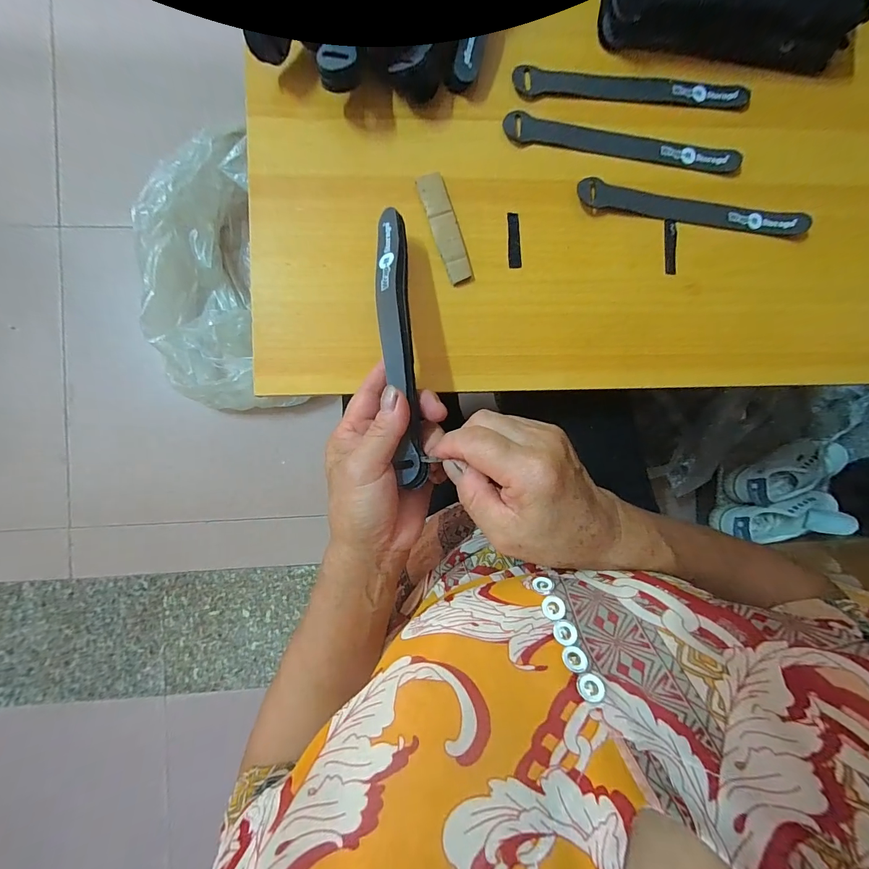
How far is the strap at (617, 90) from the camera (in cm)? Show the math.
Edge pixels: (512, 81), (749, 103)
True size ≈ 19.5 cm
Apparent size = √((749 - 512)² + (103 - 81)²) = 238 px
Focal length ≈ 380 px
Distance = focal length · true size / apparent size = 380 · 19.5 / 238 = 31.1 cm
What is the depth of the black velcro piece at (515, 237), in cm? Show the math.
Edge pixels: (512, 212), (515, 269)
True size ≈ 4.6 cm
Apparent size = √((515 - 512)² + (269 - 212)²) = 57 px
Distance = focal length · true size / apparent size = 380 · 4.6 / 57 = 30.7 cm
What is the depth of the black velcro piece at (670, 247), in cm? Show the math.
Edge pixels: (670, 220), (670, 275)
True size ≈ 4.6 cm
Apparent size = 275 - 220 = 55 px
Distance = focal length · true size / apparent size = 380 · 4.6 / 55 = 31.8 cm
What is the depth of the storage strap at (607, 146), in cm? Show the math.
Edge pixels: (501, 124), (740, 169)
True size ≈ 19.9 cm
Apparent size = √((740 - 501)² + (169 - 124)²) = 243 px
Distance = focal length · true size / apparent size = 380 · 19.9 / 243 = 31.1 cm
